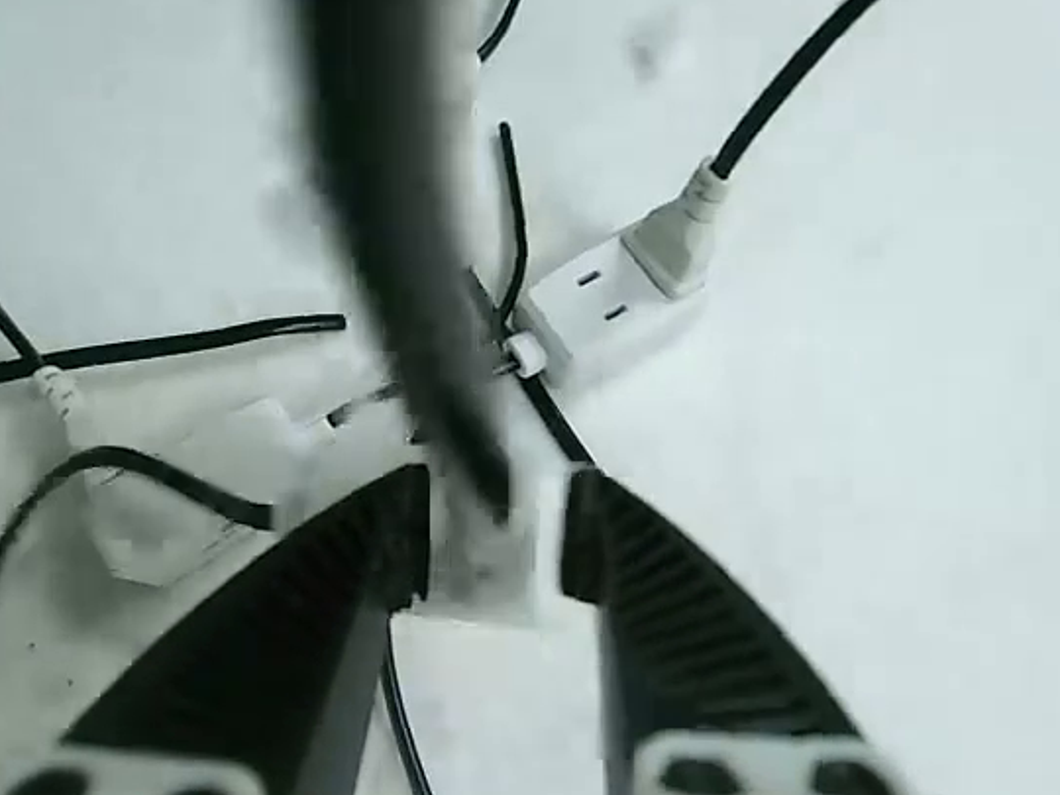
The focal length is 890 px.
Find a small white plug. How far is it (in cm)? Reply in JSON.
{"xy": [670, 240], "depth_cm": 22.2}
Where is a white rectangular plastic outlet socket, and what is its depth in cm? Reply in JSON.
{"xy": [597, 313], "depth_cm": 23.0}
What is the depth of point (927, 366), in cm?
25.3
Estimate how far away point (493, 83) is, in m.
0.29
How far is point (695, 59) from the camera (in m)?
0.29
